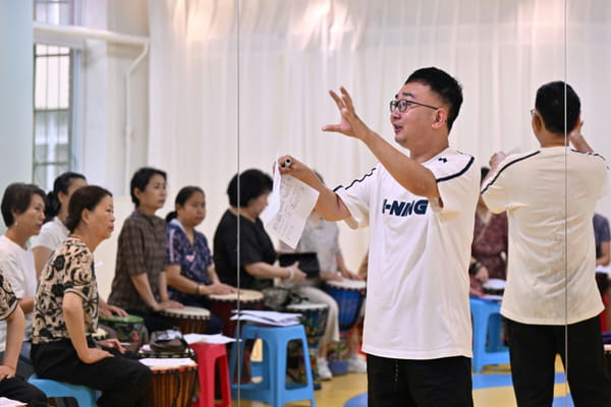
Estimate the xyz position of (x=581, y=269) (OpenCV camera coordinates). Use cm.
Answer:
(114, 27, 613)

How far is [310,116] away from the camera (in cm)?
705

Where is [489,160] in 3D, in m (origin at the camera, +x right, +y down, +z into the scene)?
(0.80, -0.19, 6.47)

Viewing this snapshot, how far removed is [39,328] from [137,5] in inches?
80.3

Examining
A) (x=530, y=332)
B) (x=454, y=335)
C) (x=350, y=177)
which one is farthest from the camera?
(x=350, y=177)

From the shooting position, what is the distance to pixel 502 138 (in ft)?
21.2

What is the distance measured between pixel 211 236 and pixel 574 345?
211 centimetres

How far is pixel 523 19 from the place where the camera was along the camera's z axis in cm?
648

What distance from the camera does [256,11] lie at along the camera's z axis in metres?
7.12

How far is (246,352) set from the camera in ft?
23.2

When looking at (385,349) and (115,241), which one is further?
(115,241)

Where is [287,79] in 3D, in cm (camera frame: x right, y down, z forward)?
(-9, -60, 718)

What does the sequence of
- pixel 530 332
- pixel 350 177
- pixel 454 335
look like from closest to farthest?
pixel 454 335 < pixel 530 332 < pixel 350 177

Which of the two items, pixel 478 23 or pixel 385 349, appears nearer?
pixel 385 349

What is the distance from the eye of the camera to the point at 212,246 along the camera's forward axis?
7234 millimetres

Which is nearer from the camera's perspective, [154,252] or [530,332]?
[530,332]

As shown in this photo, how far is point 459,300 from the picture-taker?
449 cm

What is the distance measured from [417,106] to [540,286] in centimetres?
165

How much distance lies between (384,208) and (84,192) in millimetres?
2083

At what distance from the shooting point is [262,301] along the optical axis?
7131 millimetres

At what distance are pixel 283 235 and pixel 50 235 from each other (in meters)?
2.88

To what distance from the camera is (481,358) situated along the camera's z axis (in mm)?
6700

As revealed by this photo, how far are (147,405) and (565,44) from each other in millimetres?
2368
